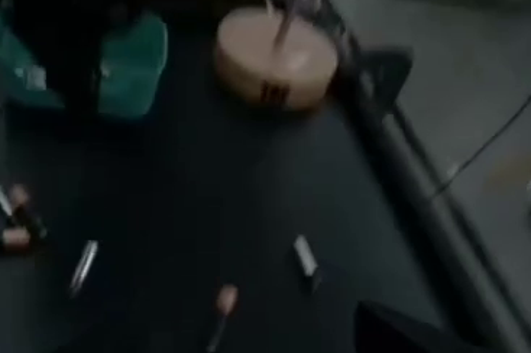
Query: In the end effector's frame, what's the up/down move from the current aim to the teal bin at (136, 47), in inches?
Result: Up: 2.8in.
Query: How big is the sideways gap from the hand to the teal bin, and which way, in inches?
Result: Left: 3.1in.
